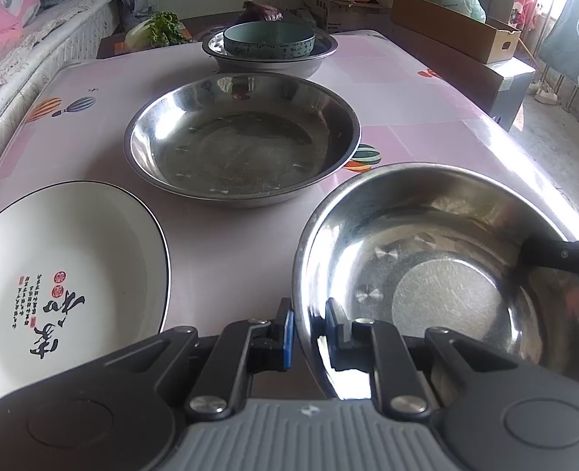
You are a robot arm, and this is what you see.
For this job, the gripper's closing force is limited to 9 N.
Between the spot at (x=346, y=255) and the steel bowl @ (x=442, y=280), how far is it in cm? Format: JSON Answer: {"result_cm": 6.1}
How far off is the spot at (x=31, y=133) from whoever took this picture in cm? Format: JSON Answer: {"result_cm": 32.0}
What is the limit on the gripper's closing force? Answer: 9 N
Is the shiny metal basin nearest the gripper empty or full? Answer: It looks empty.
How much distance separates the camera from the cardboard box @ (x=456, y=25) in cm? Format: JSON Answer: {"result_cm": 79.2}
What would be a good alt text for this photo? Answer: A black gripper reaches over a pink-covered table set with shiny metal basins and a white dish.
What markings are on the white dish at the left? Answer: Small red and black characters and figures
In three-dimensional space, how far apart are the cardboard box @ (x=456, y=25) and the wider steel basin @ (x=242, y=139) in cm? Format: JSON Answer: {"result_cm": 91.3}
